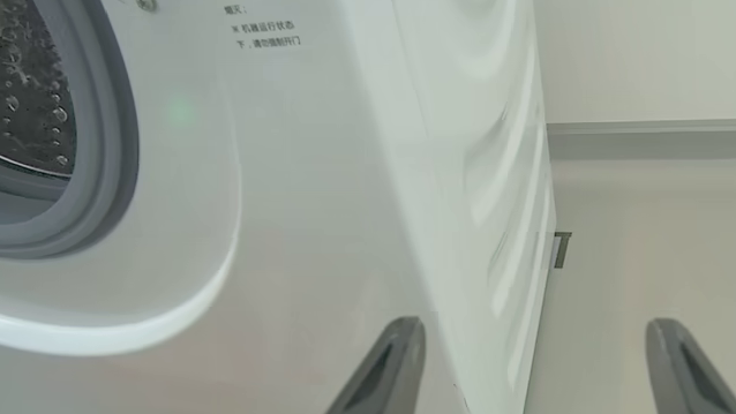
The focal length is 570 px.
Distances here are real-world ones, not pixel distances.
how far the spot at (87, 144) from the spot at (224, 204)
Answer in a sentence.
=> It comes to 3.2 inches.
Seen from the camera, which is farther off, the spot at (234, 77) or the spot at (224, 204)? Answer in a sentence.
=> The more distant is the spot at (224, 204).
Find the distance between the spot at (455, 121) and the camera. Answer in a sentence.
=> The depth is 14.8 inches.
distance from camera to the spot at (278, 370)? Tell me briefly.
=> Around 15.9 inches.
Please determine how far apart the spot at (278, 370) and the spot at (234, 77) are. Tell me briefly.
=> About 8.2 inches.
Depth reading at the spot at (87, 144)? Answer in a sentence.
=> The camera is 14.1 inches from the spot at (87, 144).
In this picture, how far from the camera is the spot at (40, 316)? Answer in a sentence.
=> It's about 18.9 inches away.
Can you tell how far the spot at (430, 220) is from the camera? Tell me briefly.
=> 12.8 inches or so.
